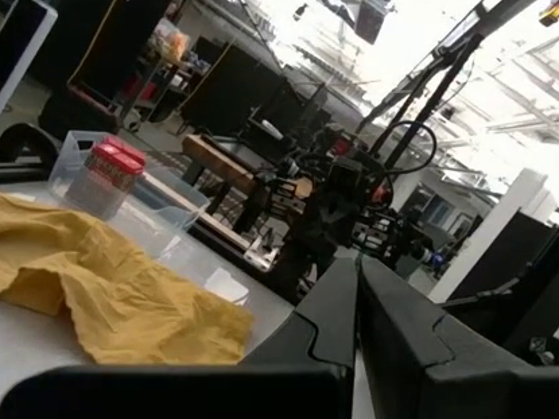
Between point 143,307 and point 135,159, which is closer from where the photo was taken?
point 143,307

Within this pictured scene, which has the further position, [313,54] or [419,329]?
[313,54]

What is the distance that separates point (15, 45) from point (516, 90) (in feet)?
13.25

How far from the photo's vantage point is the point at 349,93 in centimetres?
473.8

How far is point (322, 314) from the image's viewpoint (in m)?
0.07

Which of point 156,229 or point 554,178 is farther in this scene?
point 554,178

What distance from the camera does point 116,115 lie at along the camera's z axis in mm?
3616

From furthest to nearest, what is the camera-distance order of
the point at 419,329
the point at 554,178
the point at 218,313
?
the point at 554,178 > the point at 218,313 > the point at 419,329

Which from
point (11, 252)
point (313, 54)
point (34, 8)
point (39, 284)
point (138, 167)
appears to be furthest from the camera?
point (313, 54)

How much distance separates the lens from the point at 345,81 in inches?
186.27

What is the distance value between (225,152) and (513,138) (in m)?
3.64

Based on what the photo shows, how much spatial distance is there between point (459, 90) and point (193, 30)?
294.5 centimetres

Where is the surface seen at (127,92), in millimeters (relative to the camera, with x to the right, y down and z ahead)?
(-1340, -1041, 3988)

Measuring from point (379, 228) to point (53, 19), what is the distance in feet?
6.93

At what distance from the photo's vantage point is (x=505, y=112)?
4320 mm

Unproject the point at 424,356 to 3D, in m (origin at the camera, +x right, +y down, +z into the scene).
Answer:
(0.020, 0.021, 0.060)

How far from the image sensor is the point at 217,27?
15.799 ft

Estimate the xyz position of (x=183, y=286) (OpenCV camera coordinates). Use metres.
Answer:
(-0.115, 0.093, 0.543)

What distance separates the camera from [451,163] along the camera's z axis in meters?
4.54

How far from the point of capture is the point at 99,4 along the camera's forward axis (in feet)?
11.76

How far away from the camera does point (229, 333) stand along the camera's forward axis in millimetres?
533

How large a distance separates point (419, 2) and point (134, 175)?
3965 mm

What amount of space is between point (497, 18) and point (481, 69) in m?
2.00
